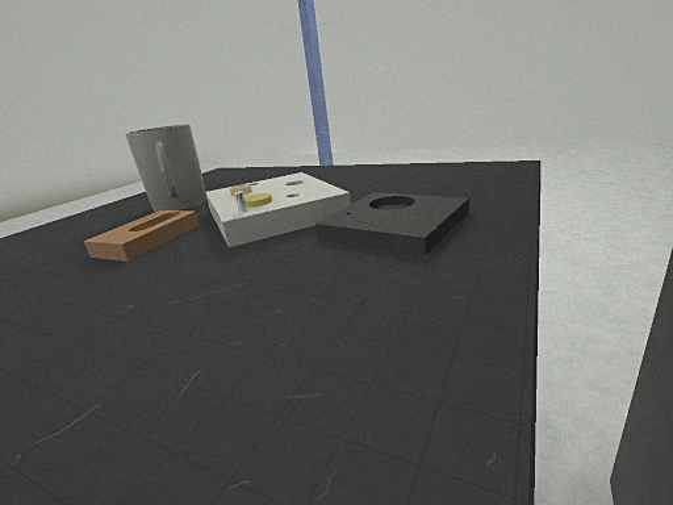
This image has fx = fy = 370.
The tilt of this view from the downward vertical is 66°.
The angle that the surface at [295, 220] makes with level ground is 90°.
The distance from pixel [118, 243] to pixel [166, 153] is 8 inches.
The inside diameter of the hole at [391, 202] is 2 inches.
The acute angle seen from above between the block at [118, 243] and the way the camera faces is 26°.
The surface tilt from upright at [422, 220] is 90°.
